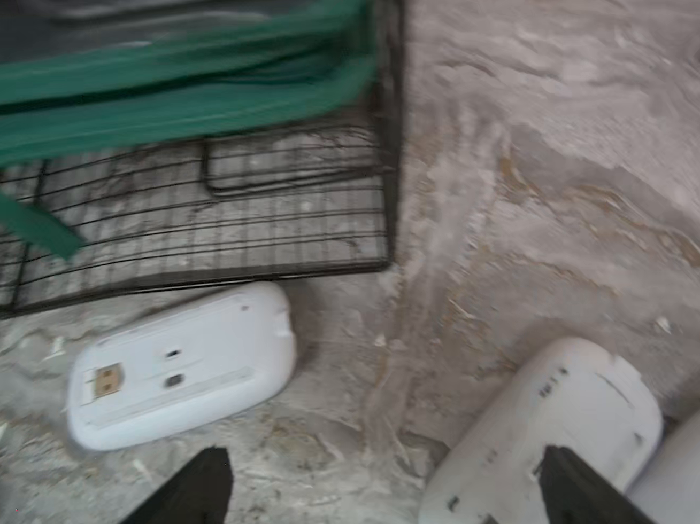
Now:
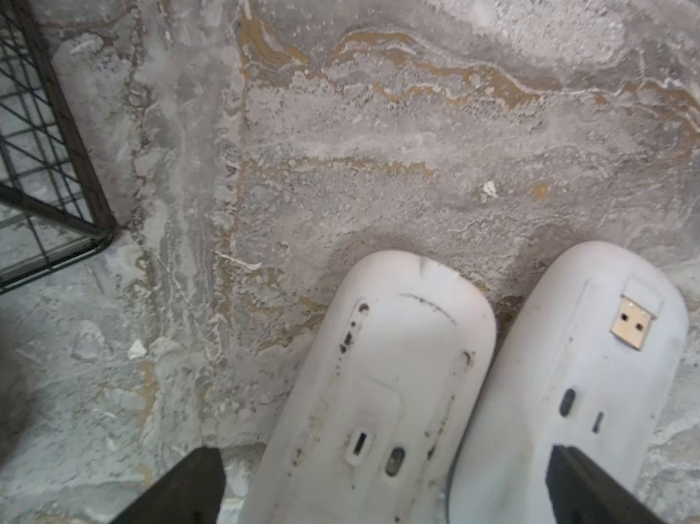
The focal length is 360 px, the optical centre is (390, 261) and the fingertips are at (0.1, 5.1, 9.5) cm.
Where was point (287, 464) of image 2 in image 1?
[482, 458]
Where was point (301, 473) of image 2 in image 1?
[492, 469]
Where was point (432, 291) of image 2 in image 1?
[619, 380]
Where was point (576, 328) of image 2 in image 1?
out of view
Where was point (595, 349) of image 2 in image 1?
out of view
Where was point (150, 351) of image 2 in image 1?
[388, 345]
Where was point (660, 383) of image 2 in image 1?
out of view
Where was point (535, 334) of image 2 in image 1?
[695, 447]
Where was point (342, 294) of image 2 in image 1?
[543, 357]
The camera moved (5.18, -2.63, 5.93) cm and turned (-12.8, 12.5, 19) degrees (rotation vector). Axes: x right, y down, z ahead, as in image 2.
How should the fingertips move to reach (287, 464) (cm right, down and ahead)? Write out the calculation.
Match in image 1: (482, 458)
Lens distortion: small
Without the rotation = (482, 458) rotated by (12.8, -12.5, -19) degrees = (438, 336)
Shift in x = 438 − 287 = 151 px
Pixels from centre = 438 − 390 = 48 px
Depth = (focal length × move right − pixels from centre × move ahead) ÷ shift = (360 × 5.18 − 48 × 5.93) ÷ 151 = (1864.8 − 284.64) ÷ 151 = 1580.16 ÷ 151 = 10.5 cm
Right of the camera ≈ -3.0 cm
Down from the camera ≈ 5.5 cm
Offset = (right, down, depth) − fingertips = (-3.0, 5.5, 10.5) − (0.1, 5.1, 9.5) = (-3.1, 0.4, 1.0) cm
Between the fingers? maybe
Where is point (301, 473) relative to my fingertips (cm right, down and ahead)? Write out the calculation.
Match in image 1: (492, 469)
Lens distortion: small
Without the rotation = (492, 469) rotated by (12.8, -12.5, -19) degrees = (448, 341)
Shift in x = 448 − 301 = 147 px
Pixels from centre = 448 − 390 = 58 px
Depth = (focal length × move right − pixels from centre × move ahead) ÷ shift = (360 × 5.18 − 58 × 5.93) ÷ 147 = (1864.8 − 343.94) ÷ 147 = 1520.86 ÷ 147 = 10.3 cm
Right of the camera ≈ -2.5 cm
Down from the camera ≈ 5.7 cm
Offset = (right, down, depth) − fingertips = (-2.5, 5.7, 10.3) − (0.1, 5.1, 9.5) = (-2.6, 0.6, 0.8) cm
Between the fingers? maybe
